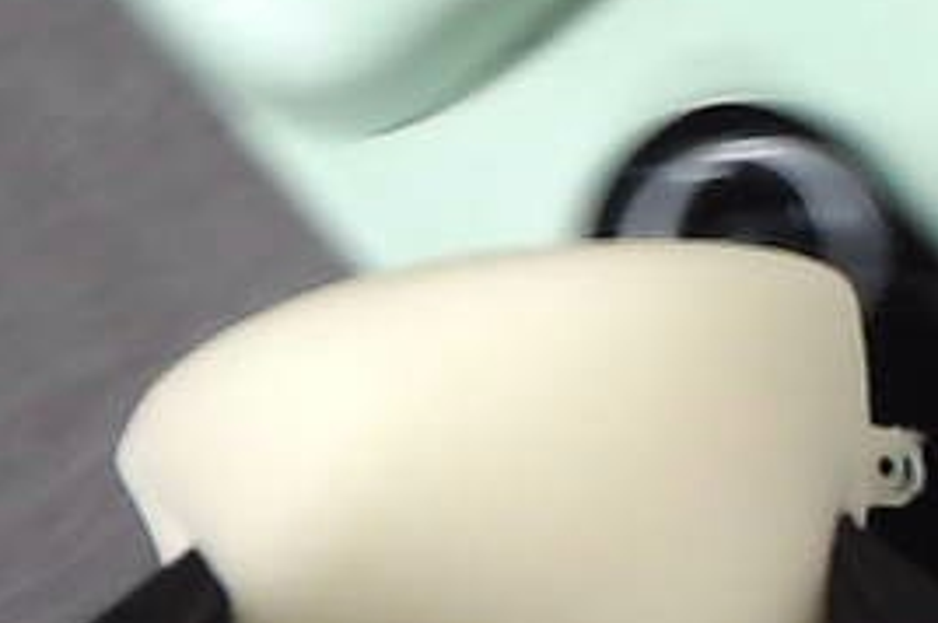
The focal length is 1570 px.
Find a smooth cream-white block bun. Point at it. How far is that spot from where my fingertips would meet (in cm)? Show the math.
Where the fingertips would meet: at (537, 573), depth ≈ 12.3 cm
Smooth cream-white block bun: at (509, 505), depth ≈ 10.6 cm
Forward = object depth − fingertip depth = 10.6 − 12.3 = -1.7 cm
Right of the fingertips ≈ -0.2 cm
Down from the fingertips ≈ -0.9 cm
Distance = √(forward² + right² + down²) = √((-1.7)² + (-0.2)² + (-0.9)²) = 1.9 cm
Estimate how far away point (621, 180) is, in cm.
23.5
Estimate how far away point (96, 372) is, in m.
0.296
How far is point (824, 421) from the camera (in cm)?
11.6
